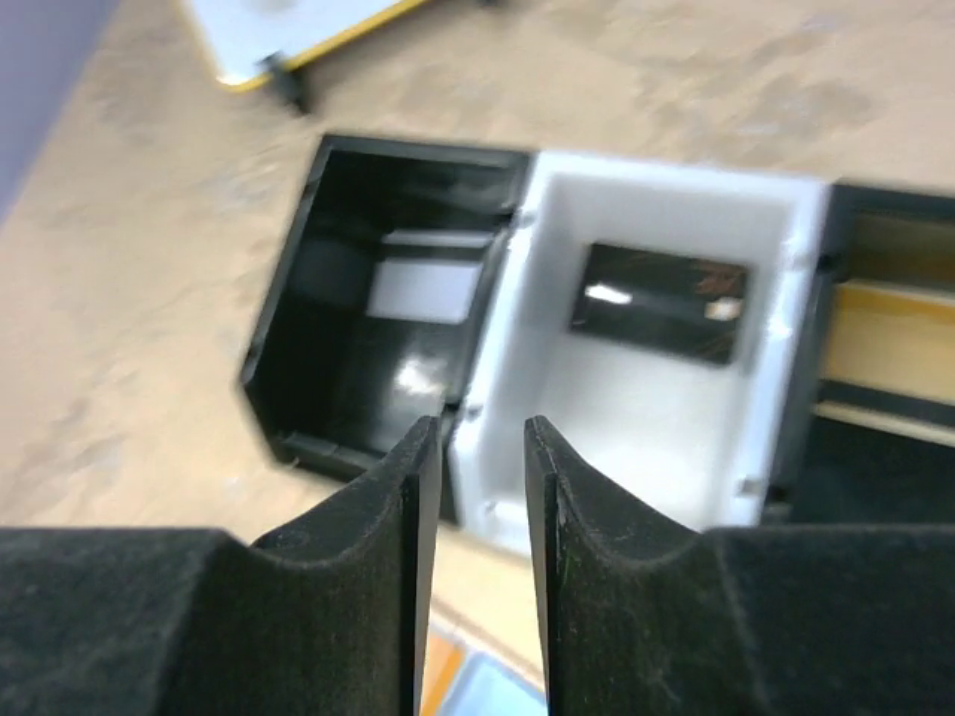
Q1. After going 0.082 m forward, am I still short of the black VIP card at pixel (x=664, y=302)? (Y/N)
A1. Y

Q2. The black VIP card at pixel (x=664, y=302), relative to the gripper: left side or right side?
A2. right

